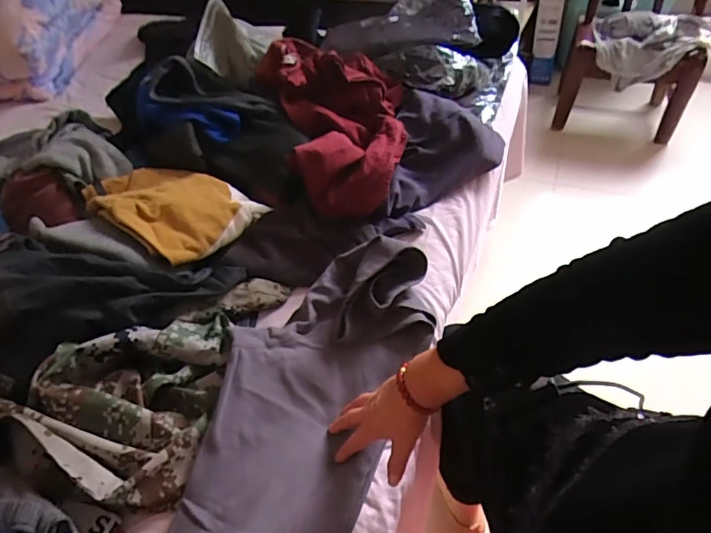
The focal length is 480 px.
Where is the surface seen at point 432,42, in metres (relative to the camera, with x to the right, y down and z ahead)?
(0.161, -0.466, 1.002)

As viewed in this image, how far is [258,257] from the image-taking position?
747 millimetres

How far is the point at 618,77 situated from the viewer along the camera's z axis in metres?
1.731

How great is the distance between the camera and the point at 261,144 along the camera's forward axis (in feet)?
2.804

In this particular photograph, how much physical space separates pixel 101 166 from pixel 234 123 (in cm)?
25.1

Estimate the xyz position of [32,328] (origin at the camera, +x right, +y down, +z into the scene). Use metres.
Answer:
(-0.394, 0.075, 0.590)

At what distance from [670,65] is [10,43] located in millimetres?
2051

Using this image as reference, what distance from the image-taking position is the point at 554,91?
7.541 feet

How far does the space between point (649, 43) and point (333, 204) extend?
1.555 metres

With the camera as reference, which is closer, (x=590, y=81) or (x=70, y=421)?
(x=70, y=421)

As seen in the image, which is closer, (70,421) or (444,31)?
(70,421)

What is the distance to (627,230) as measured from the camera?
2092 millimetres

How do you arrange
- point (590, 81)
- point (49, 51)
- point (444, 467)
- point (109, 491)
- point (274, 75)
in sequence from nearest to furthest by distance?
point (109, 491)
point (444, 467)
point (274, 75)
point (49, 51)
point (590, 81)

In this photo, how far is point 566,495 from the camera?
0.417 metres

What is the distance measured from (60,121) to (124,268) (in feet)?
1.560

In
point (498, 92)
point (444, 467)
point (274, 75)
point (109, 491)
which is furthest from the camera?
point (498, 92)

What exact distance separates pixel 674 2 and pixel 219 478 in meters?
2.442

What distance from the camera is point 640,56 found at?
1670 mm

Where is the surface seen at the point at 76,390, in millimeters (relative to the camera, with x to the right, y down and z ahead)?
(-328, 145, 567)

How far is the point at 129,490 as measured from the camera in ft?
1.699

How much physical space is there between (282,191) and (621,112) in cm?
192.7

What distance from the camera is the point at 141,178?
82.6 centimetres

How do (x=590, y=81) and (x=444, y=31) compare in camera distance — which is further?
(x=590, y=81)
